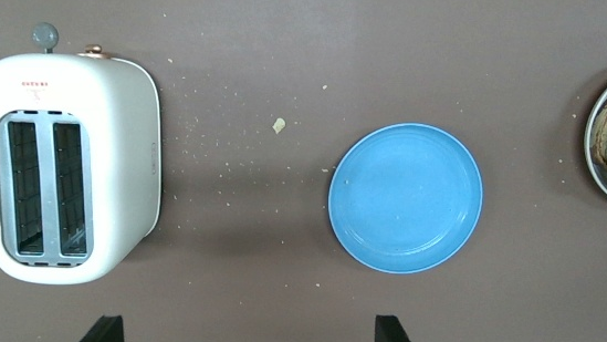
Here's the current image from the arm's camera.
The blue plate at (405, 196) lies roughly 436 millimeters from the fingertips.
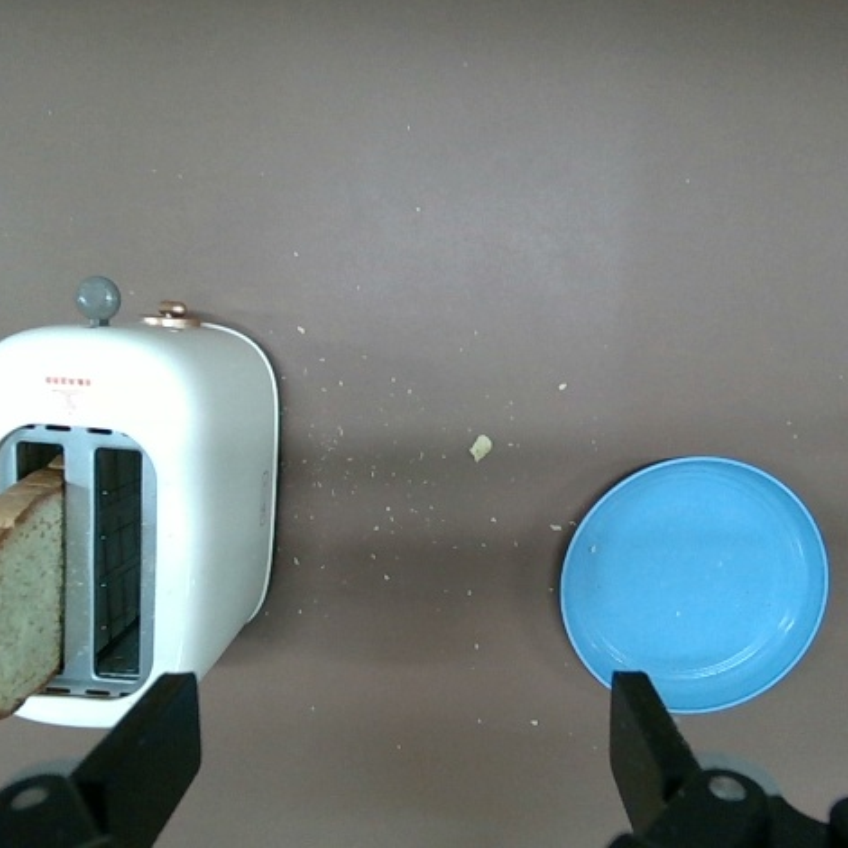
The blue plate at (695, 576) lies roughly 418 millimeters from the fingertips.
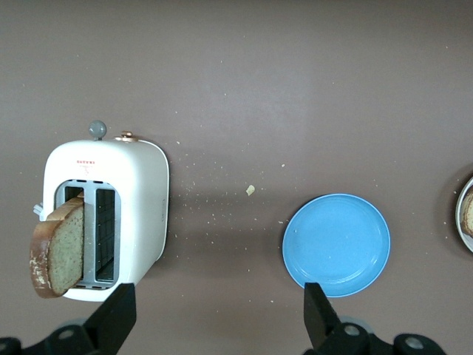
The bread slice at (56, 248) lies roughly 255 millimeters from the fingertips.
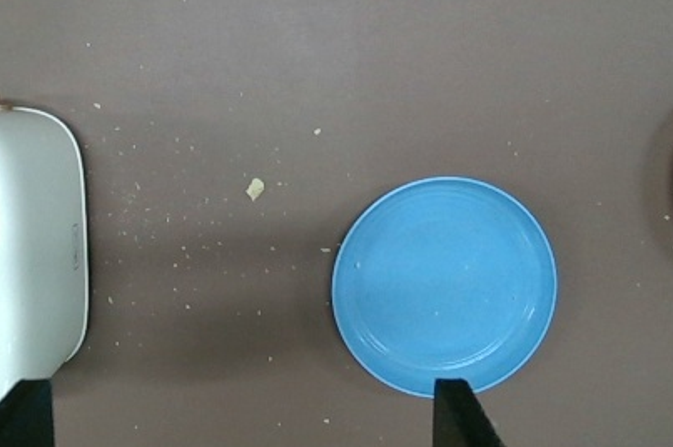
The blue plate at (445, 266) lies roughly 445 millimeters from the fingertips.
